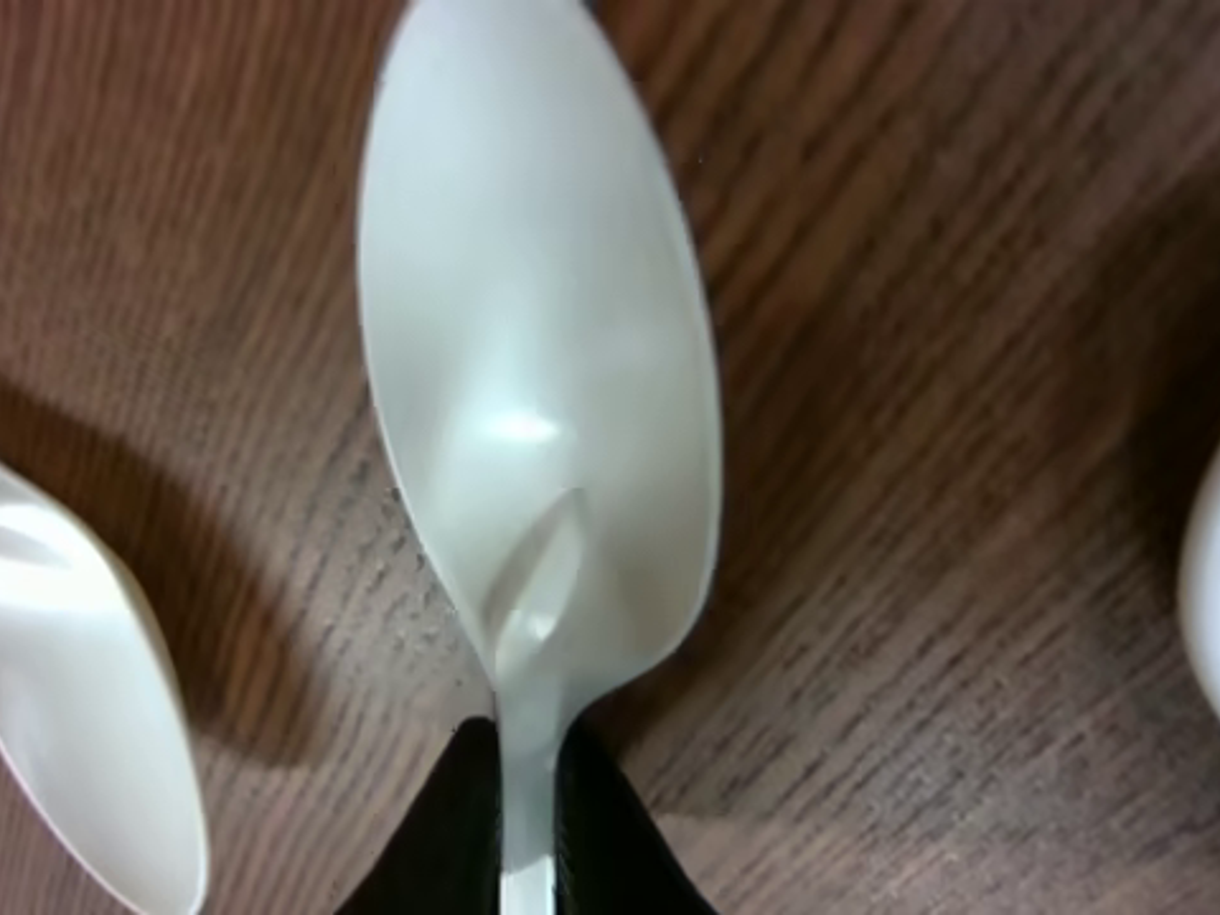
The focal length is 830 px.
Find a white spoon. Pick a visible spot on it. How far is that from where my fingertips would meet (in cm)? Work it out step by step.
Where the fingertips would meet: pixel (527, 757), depth ≈ 9.5 cm
White spoon: pixel (537, 382), depth ≈ 7.8 cm
Ahead = object depth − fingertip depth = 7.8 − 9.5 = -1.7 cm
Right of the fingertips ≈ 0.1 cm
Down from the fingertips ≈ -4.2 cm
Distance = √(ahead² + right² + down²) = √((-1.7)² + 0.1² + (-4.2)²) = 4.5 cm
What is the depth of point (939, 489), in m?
0.073
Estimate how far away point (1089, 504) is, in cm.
7.0
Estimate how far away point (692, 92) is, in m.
0.068
